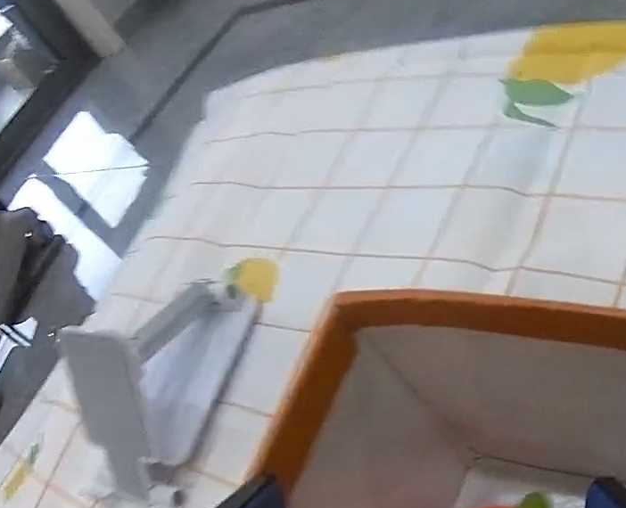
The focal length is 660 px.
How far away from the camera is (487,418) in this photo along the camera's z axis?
20.4 centimetres

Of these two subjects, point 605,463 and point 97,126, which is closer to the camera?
point 605,463

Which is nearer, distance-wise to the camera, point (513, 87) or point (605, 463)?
point (605, 463)

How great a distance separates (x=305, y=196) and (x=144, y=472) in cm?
18.9

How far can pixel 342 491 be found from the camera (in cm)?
17.9

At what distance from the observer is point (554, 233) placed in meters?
0.296

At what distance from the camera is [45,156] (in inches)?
79.16

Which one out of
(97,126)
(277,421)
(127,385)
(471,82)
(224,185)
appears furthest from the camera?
(97,126)

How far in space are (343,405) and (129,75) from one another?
6.702ft

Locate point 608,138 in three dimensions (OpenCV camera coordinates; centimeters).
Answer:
(14.8, -6.2, 31.5)

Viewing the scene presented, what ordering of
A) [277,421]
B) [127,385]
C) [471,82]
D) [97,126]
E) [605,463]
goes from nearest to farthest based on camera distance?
[277,421], [605,463], [127,385], [471,82], [97,126]

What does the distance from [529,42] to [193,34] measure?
5.641 ft

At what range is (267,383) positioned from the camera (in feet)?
1.083

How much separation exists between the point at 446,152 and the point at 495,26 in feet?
3.083

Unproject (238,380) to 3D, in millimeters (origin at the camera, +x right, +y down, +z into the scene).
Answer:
(-40, 64, 342)

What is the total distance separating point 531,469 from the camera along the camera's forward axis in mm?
228

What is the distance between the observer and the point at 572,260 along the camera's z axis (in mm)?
281

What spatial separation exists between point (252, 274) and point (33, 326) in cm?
115.8

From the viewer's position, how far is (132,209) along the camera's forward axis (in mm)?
1447

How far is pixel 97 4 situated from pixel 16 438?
211.1 centimetres

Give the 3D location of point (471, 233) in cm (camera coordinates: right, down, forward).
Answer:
(7.7, -1.0, 32.0)

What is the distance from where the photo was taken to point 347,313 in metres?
0.175

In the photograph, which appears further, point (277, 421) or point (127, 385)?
point (127, 385)
